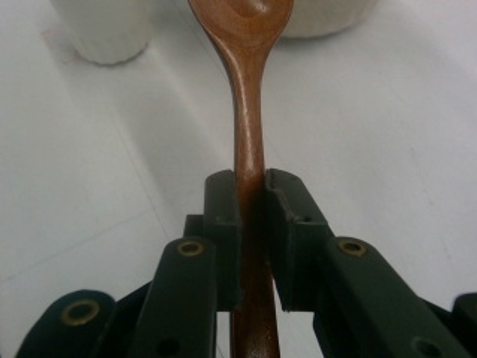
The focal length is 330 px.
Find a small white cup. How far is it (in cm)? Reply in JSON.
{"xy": [109, 26], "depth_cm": 22.3}
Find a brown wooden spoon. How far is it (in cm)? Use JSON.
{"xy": [242, 24], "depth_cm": 10.4}
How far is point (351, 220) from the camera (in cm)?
20.8
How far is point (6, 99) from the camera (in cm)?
24.8
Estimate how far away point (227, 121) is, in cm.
23.9
